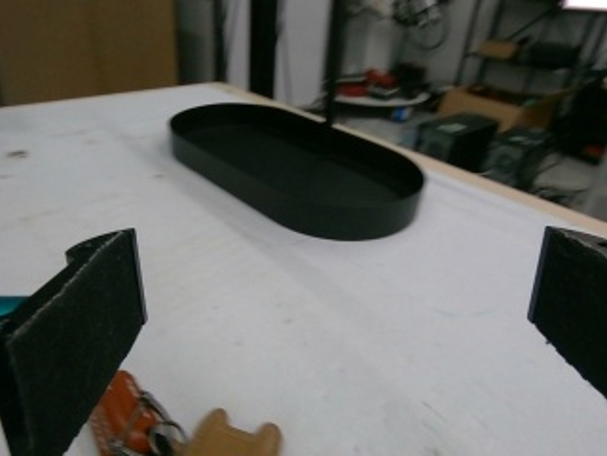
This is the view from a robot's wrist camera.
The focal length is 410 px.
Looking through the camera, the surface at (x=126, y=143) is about 45.6 cm away.
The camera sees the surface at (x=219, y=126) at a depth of 51.3 cm.
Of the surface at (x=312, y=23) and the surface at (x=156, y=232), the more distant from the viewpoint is the surface at (x=312, y=23).
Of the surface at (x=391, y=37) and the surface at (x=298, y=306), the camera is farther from the surface at (x=391, y=37).
